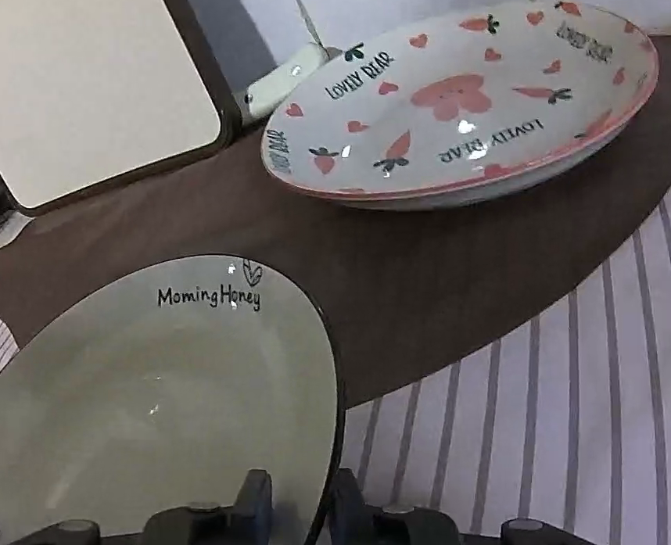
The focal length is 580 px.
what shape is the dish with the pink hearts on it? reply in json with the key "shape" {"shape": "oval"}
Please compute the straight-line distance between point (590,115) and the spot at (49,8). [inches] 14.2
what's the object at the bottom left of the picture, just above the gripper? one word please plate
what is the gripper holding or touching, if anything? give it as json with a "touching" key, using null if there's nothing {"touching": "green plate with a dark rim"}
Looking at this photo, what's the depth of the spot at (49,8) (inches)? 14.1
